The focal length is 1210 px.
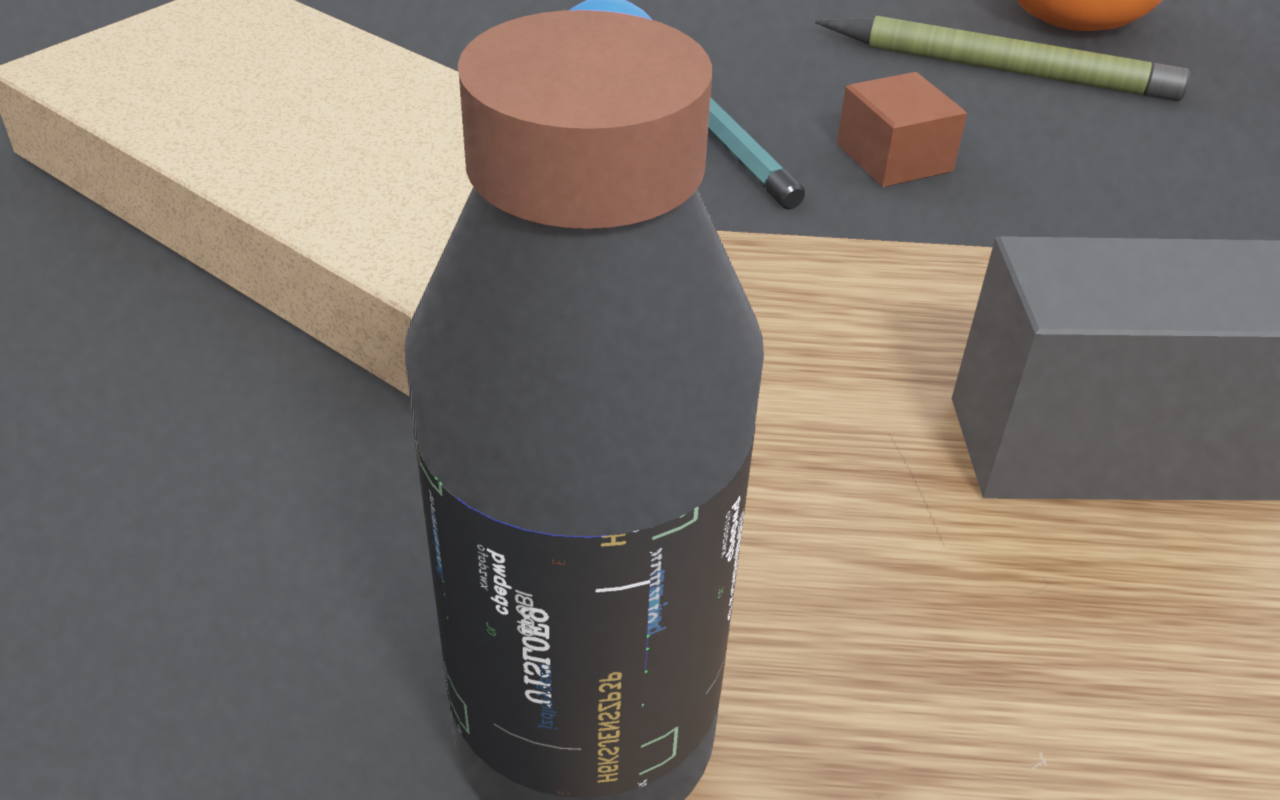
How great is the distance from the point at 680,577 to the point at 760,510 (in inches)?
4.14

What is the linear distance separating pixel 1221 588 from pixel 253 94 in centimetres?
28.7

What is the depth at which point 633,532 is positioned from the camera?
163 millimetres

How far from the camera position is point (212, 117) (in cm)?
34.4

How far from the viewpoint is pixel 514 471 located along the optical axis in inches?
6.12

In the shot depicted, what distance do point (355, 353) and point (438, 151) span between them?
6.5 centimetres

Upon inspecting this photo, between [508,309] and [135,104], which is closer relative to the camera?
[508,309]

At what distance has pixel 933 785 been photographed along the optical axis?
22.6 centimetres

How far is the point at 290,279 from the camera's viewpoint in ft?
1.012

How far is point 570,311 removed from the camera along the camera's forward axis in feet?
0.481

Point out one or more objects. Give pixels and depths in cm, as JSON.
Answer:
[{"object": "bottle", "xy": [584, 415], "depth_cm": 15.1}, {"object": "block", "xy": [900, 128], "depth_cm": 37.1}]

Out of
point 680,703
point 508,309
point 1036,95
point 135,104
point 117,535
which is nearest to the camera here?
point 508,309

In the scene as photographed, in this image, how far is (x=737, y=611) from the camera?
255 mm

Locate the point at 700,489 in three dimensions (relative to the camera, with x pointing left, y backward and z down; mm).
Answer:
(-8, -164, 12)

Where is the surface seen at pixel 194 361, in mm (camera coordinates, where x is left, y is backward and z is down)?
(115, -313, -10)

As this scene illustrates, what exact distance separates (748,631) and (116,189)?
0.735 ft

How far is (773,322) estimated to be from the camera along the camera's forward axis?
1.078 feet
